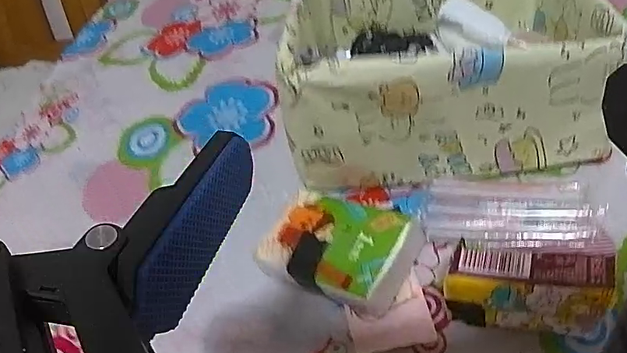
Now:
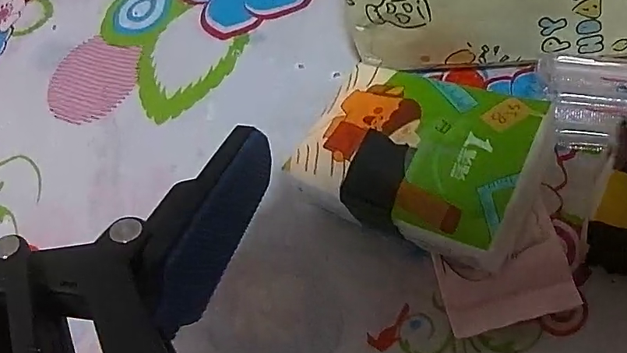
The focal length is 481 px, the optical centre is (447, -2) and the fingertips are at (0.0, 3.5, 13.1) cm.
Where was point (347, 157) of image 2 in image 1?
[291, 246]
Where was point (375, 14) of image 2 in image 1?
[308, 156]
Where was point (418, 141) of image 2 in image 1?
[331, 237]
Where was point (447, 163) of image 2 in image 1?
[346, 250]
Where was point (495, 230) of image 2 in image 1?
[370, 287]
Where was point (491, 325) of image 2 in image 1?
[378, 348]
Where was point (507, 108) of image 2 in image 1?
[385, 218]
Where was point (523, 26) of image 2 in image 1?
[408, 161]
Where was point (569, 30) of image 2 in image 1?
[442, 161]
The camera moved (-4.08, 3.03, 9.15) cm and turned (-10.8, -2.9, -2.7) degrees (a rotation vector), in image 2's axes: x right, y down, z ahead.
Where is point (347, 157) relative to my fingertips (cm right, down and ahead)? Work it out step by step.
Match in image 1: (291, 246)
Lens distortion: too large to triangulate
Estimated depth ≈ 13.5 cm
Right of the camera ≈ -3.0 cm
Down from the camera ≈ 4.7 cm
Offset = (right, down, depth) - fingertips = (-3.0, 4.7, 13.5) - (0.0, 3.5, 13.1) = (-3.0, 1.2, 0.4) cm
Would the fingertips close on that exact spot? maybe
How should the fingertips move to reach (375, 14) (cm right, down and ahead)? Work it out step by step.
Match in image 1: (308, 156)
Lens distortion: too large to triangulate
Estimated depth ≈ 17.2 cm
Right of the camera = (x - centre x) * depth / focal length = (375 - 447) * 17.2 / 481 = -2.6 cm
Down from the camera = (y - centre y) * depth / focal length = (14 - (-2)) * 17.2 / 481 = 0.6 cm
Offset = (right, down, depth) - fingertips = (-2.6, 0.6, 17.2) - (0.0, 3.5, 13.1) = (-2.6, -2.9, 4.1) cm
Would the fingertips close on that exact spot? no
